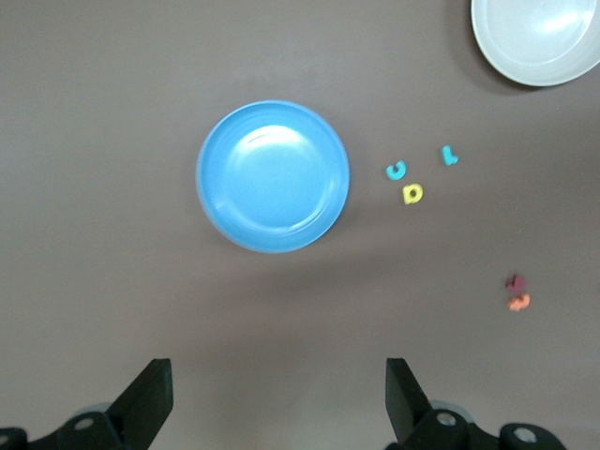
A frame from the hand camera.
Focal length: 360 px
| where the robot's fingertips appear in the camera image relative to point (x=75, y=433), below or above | above |
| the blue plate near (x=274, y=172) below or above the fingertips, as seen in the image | above |
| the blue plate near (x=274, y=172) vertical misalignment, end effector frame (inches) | up by 4.3 |
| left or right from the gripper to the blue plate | left |
